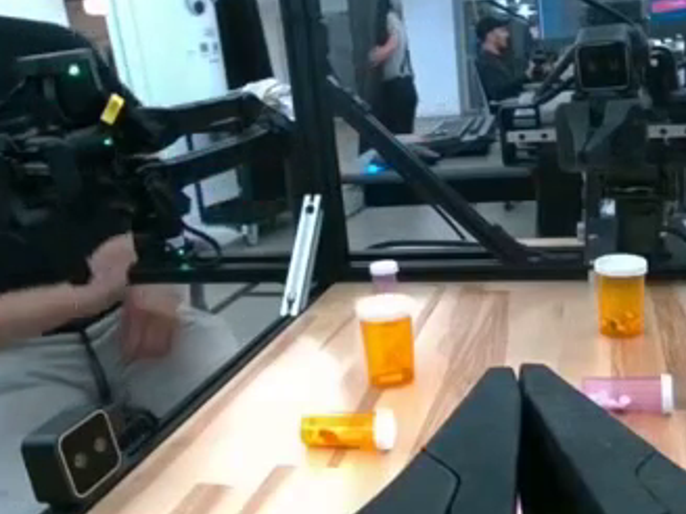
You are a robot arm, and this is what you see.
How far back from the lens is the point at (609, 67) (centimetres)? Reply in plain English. The point at (609, 67) has a depth from the camera of 54.6 cm.
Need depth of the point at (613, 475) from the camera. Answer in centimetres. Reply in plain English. The estimated depth of the point at (613, 475) from the camera is 6.5 cm.
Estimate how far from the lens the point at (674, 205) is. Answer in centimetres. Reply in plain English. Relative to the camera, the point at (674, 205) sits at a depth of 70.0 cm.
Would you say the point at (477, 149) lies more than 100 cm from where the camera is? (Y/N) Y
